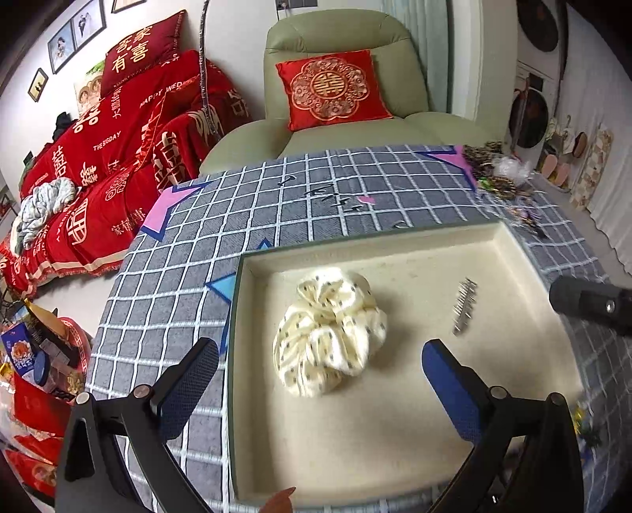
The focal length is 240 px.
1. Calculate the distance from pixel x=255, y=85 to pixel x=136, y=210. Use millimetres.
1069
2. Which of the two, pixel x=322, y=158 or pixel x=395, y=428, is further from the camera?
pixel x=322, y=158
3. Compute the norm of the vector from pixel x=392, y=140 to pixel x=395, y=428. Use millimetres.
758
4. If you measured from the camera, would pixel x=392, y=140 or pixel x=255, y=85 be closer?
pixel x=392, y=140
5. Could you tell me how far apart pixel x=322, y=158 and pixel x=234, y=356 really are? Use millimetres.
360
6. How far is pixel x=279, y=346 from me, looking through this camera? Use millimetres.
184
7. Report the depth value at pixel x=136, y=210. Use millimetres.
806
8. Compute the depth of pixel x=234, y=356 in camera coordinates. Use millimetres.
166
